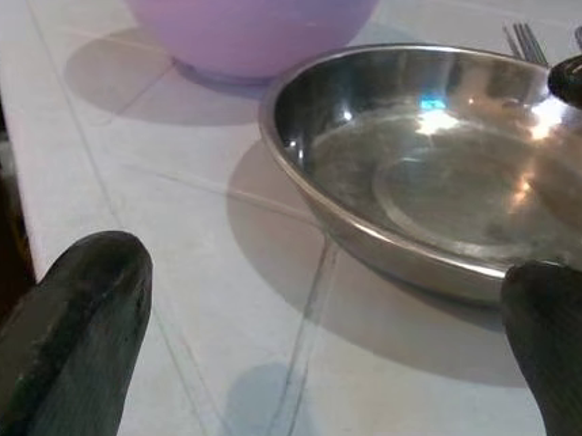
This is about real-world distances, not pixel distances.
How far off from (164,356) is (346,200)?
0.304 feet

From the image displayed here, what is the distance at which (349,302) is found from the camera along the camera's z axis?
0.554 ft

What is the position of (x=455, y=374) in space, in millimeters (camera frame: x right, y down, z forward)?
(45, 43, 149)

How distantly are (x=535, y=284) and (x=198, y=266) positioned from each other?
0.368 feet

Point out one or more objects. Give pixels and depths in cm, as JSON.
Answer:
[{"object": "plate", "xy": [478, 184], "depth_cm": 22.5}]

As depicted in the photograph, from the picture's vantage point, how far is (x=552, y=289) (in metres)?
0.09

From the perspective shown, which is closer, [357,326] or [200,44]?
[357,326]

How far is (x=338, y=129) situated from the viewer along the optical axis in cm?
23.2

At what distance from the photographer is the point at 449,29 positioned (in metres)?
0.39

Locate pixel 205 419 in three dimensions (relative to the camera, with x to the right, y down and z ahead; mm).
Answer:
(-21, 49, 134)

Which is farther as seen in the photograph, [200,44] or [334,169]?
[200,44]

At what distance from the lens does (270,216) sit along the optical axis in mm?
201

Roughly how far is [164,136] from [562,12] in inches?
14.63

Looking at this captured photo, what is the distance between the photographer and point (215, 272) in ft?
0.58

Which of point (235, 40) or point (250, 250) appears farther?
point (235, 40)

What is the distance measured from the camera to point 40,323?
67mm

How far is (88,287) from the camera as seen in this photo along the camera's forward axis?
3.02 inches
